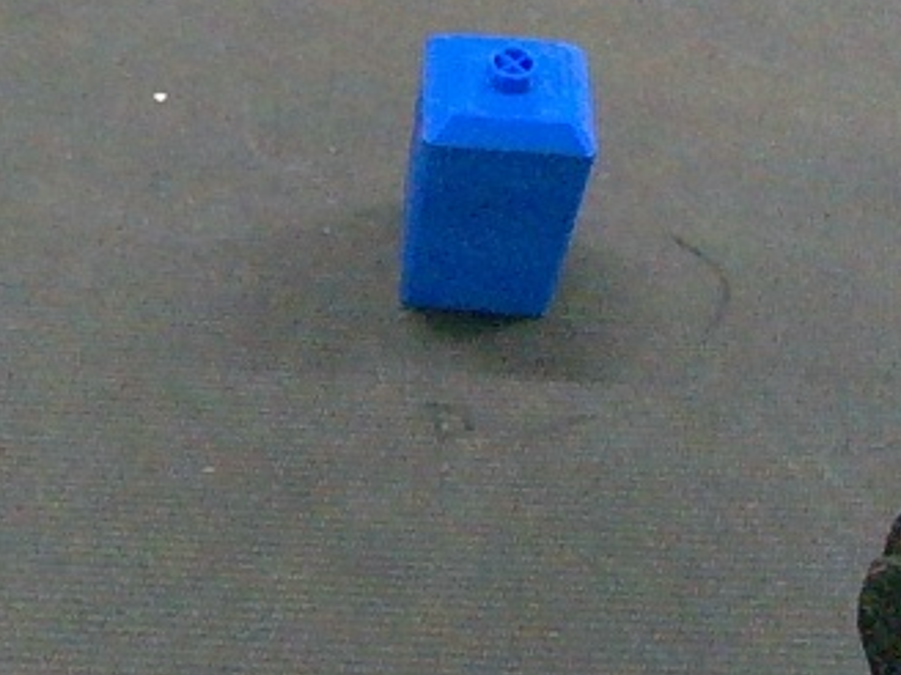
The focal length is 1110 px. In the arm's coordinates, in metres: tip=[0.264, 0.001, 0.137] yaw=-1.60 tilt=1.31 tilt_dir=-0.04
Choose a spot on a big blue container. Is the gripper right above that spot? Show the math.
Big blue container: at (501, 168)
Where the gripper would land: below the image
Error right in the image ≈ 0.040 m
Error up in the image ≈ 0.160 m
Image right, in the arm's axes = (cos(yaw), sin(yaw)) = (cos(-1.60), sin(-1.60)) = (-0.029, -1.000)
Image up, in the arm's axes = (-sin(yaw), cos(yaw)) = (1.000, -0.029)
Move = error right × image right + error up × image up = 0.040 × (-0.029, -1.000) + 0.160 × (1.000, -0.029) = (0.159, -0.045) m
Goal = tip + move = (0.264, 0.001) + (0.159, -0.045) = (0.423, -0.044) m
Distance to move = √(0.159² + (-0.045)²) = 0.165 m
Lined up (within 0.02 m)? 0.165 ≥ 0.02, so no
